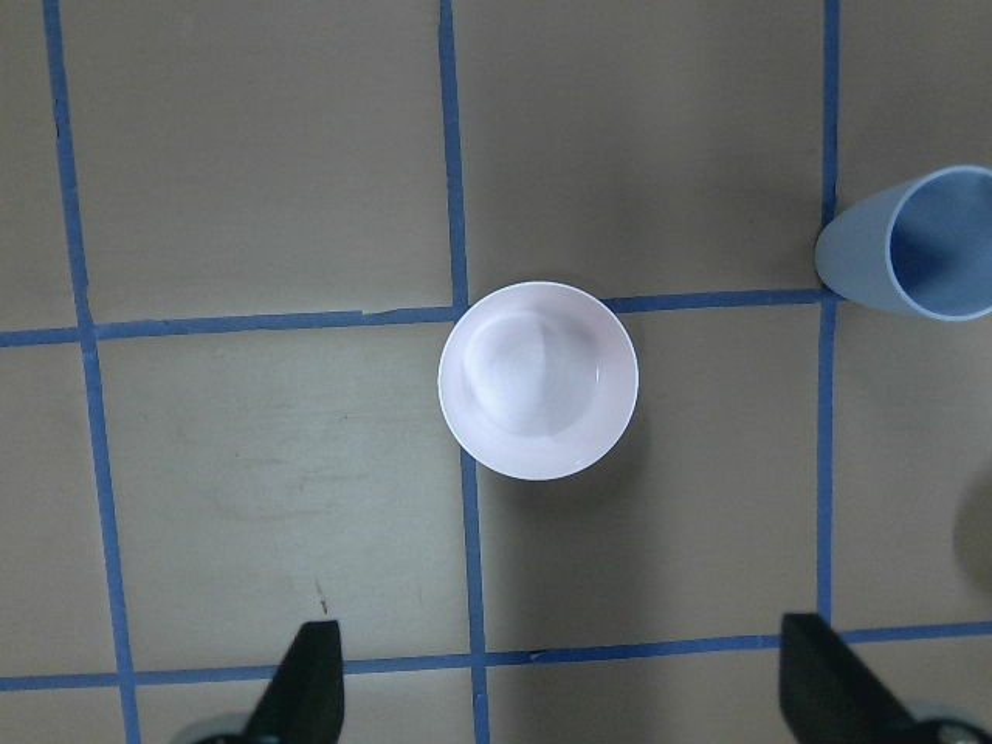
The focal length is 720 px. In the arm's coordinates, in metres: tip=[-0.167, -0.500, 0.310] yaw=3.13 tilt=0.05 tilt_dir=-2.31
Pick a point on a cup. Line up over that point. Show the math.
Cup: pixel (907, 251)
Spot straight below the gripper: (507, 425)
Offset right in the image: about 0.255 m
Offset up in the image: about 0.107 m
Image right, in the arm's axes = (cos(yaw), sin(yaw)) = (cos(3.13), sin(3.13)) = (-1.000, 0.012)
Image up, in the arm's axes = (-sin(yaw), cos(yaw)) = (-0.012, -1.000)
Move = offset right * image right + offset up * image up = 0.255 * (-1.000, 0.012) + 0.107 * (-0.012, -1.000) = (-0.256, -0.104) m
New position = tip + move = (-0.167, -0.500) + (-0.256, -0.104) = (-0.423, -0.604) m
Distance to move = sqrt((-0.256)^2 + (-0.104)^2) = 0.276 m
Lined up before moving (within 0.02 m)? 0.276 >= 0.02, so no
